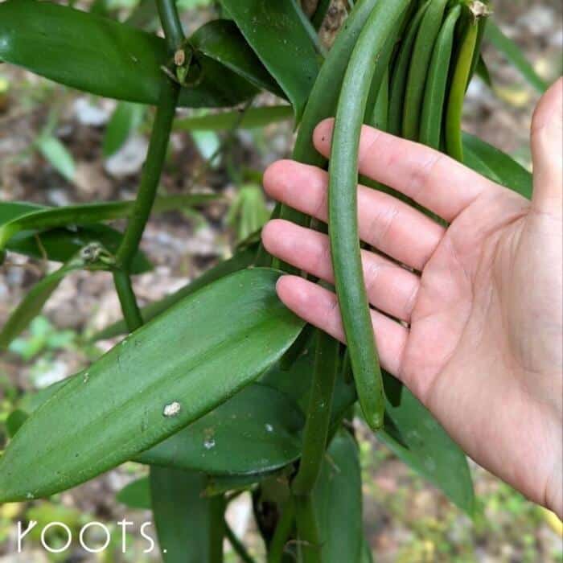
Tell me the distance from the camera to the thick green stem @ <145, 200>. Measure in cm. Leave out the unit. 54.6
i need the depth for the large green leaf @ <220, 435>
Measure in cm. Leave out the unit. 53.4
